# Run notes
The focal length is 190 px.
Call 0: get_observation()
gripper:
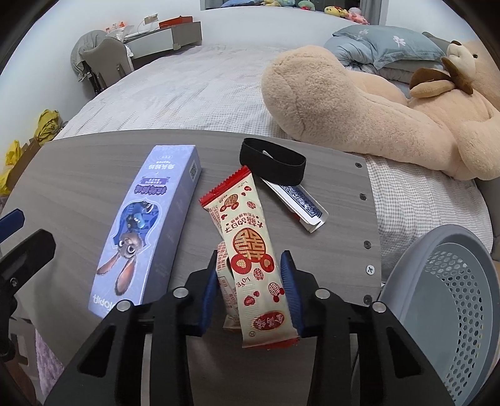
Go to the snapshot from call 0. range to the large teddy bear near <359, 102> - 10.0 inches
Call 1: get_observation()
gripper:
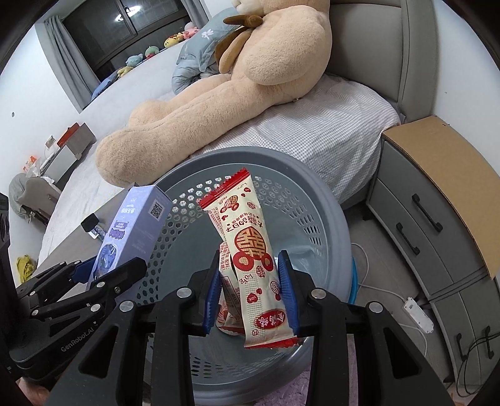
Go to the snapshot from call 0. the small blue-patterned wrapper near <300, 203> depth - 5.6 inches
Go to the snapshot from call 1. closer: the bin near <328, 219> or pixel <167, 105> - the bin near <328, 219>
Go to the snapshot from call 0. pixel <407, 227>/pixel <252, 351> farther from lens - pixel <407, 227>
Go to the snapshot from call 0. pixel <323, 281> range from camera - 4.9 inches
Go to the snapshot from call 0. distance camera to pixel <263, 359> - 3.8 inches
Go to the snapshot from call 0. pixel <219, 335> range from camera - 4.1 inches
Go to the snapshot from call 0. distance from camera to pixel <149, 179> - 5.3 inches
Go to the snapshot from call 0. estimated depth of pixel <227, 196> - 5.6 inches
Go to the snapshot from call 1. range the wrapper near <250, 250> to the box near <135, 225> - 3.9 inches
